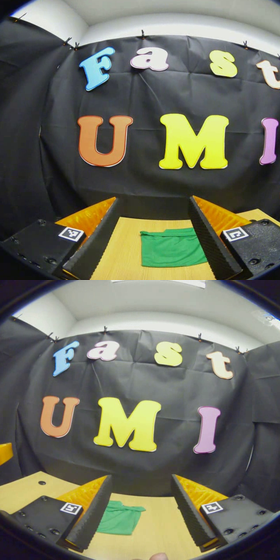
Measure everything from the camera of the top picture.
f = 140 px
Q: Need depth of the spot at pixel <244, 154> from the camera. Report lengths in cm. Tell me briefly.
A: Somewhere near 56.6 cm.
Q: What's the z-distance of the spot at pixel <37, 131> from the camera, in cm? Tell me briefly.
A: Approximately 65.3 cm.
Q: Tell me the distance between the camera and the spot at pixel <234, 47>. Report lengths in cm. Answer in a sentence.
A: The depth is 61.5 cm.
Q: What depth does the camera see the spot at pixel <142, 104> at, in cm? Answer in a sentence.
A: The spot at pixel <142, 104> sits about 69.7 cm away.
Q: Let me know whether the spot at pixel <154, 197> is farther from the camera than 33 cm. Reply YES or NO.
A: YES.
